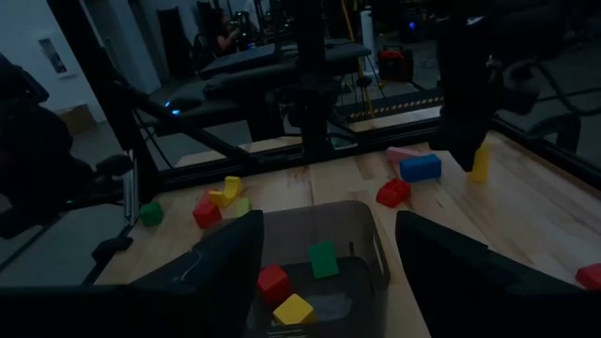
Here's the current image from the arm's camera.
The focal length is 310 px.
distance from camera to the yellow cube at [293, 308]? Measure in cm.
It's roughly 29.5 centimetres from the lens.
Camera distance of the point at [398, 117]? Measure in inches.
Depth: 29.5 inches.
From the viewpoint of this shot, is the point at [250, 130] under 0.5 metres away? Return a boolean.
false
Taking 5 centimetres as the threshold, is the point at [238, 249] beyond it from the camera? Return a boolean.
true
